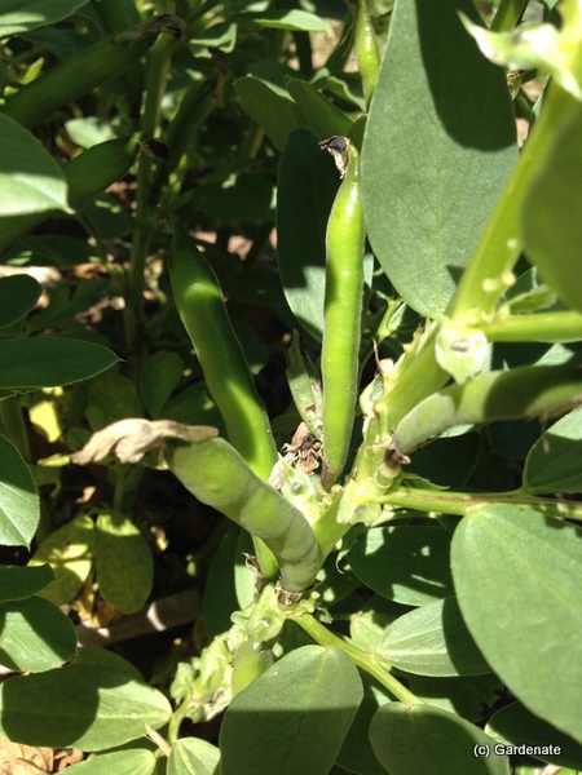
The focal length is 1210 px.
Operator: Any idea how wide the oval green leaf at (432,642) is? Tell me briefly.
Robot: roughly 2.5 cm
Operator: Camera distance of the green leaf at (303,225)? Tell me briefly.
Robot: 42.1 cm or so.
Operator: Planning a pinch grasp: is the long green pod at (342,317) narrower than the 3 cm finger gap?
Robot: yes
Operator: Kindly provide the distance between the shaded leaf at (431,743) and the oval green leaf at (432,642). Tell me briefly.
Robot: I'd say 3.9 cm.
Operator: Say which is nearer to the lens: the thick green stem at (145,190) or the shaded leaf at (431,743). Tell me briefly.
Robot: The shaded leaf, I think.
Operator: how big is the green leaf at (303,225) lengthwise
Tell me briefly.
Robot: Probably 7.3 cm.
